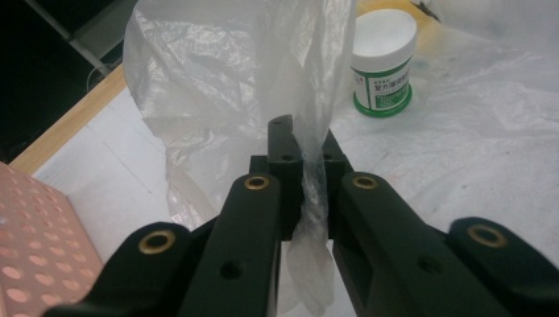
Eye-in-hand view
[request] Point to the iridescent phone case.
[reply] not in frame
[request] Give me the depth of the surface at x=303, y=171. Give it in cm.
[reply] 9.1 centimeters
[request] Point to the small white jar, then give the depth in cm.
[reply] x=384, y=62, 15.6 centimeters
